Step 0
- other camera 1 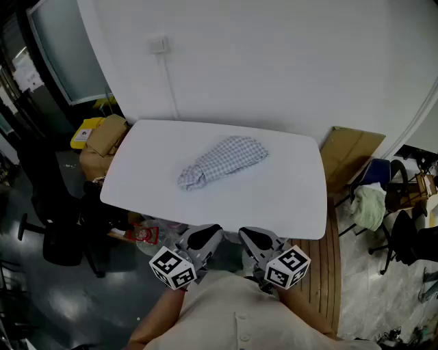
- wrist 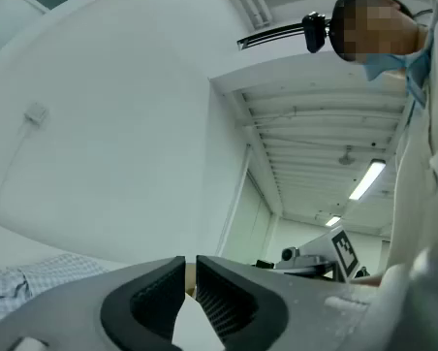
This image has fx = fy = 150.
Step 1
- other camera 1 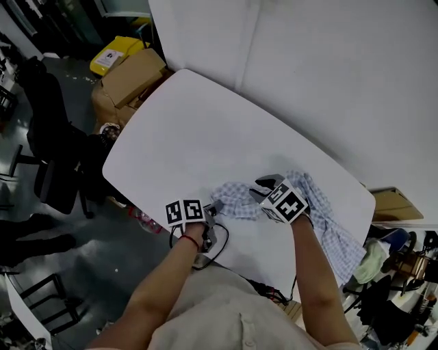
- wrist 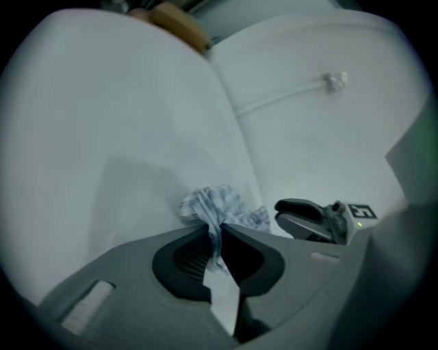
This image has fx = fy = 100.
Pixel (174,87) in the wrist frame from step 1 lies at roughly 14.2 centimetres from the camera.
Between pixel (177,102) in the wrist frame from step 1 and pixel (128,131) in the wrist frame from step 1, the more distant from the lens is pixel (177,102) in the wrist frame from step 1.
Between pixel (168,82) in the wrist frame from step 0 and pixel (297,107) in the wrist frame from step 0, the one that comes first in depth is pixel (168,82) in the wrist frame from step 0.
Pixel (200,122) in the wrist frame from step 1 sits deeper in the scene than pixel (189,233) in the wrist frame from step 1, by 10.6 centimetres.
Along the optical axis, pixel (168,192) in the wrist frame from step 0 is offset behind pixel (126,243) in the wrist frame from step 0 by 27.9 centimetres.
